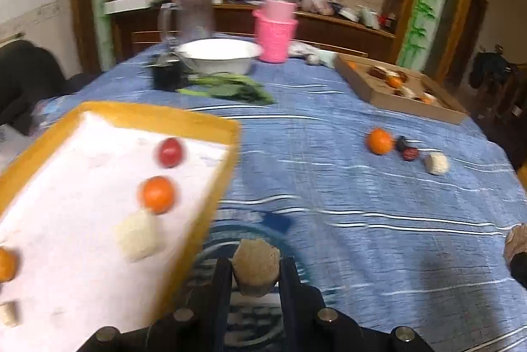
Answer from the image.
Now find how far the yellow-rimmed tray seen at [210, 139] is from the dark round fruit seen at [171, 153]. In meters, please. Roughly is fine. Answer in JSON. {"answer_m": 0.05}
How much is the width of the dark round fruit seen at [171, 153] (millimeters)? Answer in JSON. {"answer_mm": 28}
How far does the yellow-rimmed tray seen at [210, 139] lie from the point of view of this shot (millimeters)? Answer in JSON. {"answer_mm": 279}
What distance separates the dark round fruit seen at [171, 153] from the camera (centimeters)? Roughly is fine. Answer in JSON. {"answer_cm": 25}
